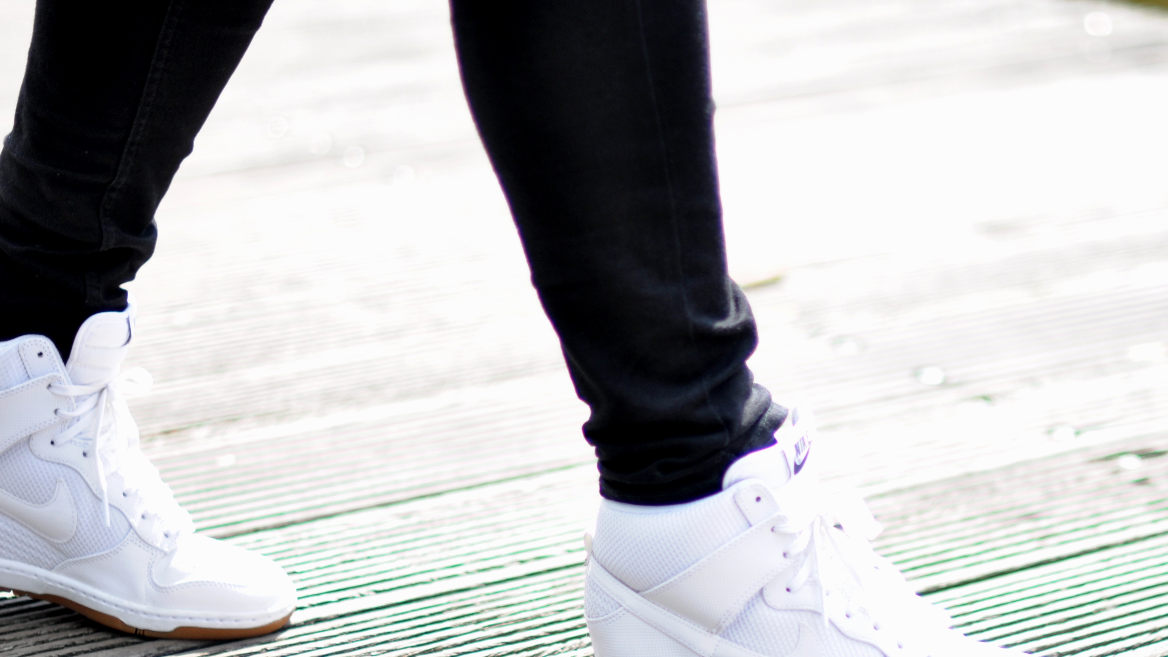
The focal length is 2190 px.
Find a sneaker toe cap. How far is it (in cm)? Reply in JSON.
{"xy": [224, 579], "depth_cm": 129.9}
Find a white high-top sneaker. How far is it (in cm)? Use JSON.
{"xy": [795, 636], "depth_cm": 116.1}
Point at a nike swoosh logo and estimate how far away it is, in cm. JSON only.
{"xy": [725, 652], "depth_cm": 116.7}
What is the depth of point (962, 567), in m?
1.416
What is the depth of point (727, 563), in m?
1.141
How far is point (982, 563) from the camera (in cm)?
141.9
